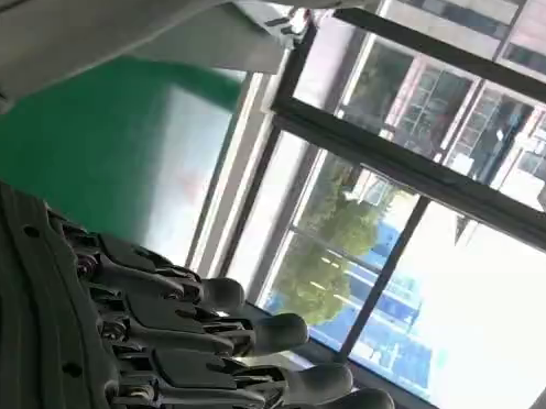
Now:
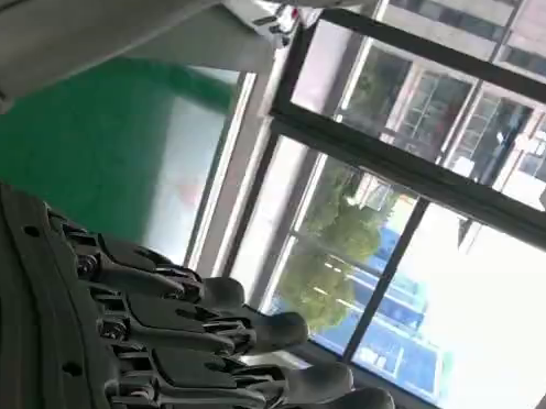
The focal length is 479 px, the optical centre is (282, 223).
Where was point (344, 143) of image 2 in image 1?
[344, 139]
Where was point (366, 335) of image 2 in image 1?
[363, 332]
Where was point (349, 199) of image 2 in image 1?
[347, 194]
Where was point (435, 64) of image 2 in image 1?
[436, 60]
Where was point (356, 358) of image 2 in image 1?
[352, 354]
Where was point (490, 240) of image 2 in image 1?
[487, 238]
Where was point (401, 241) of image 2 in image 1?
[400, 239]
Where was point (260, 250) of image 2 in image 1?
[259, 244]
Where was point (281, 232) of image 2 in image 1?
[280, 227]
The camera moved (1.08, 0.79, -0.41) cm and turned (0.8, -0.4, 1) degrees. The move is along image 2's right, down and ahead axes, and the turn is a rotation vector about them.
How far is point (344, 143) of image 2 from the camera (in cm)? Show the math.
Match in image 1: (344, 139)
Lens distortion: small
With the camera's turn undone = (344, 139) rotated by (-0.8, 0.4, -1) degrees = (346, 145)
Disparity in x = 346 - 344 = 2 px, too small to triangulate
Depth by eye ≈ 269.4 cm
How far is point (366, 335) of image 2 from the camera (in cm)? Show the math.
Match in image 1: (363, 332)
Lens distortion: small
With the camera's turn undone = (363, 332) rotated by (-0.8, 0.4, -1) degrees = (369, 338)
Disparity in x = 369 - 366 = 3 px, too small to triangulate
Depth by eye ≈ 283.7 cm
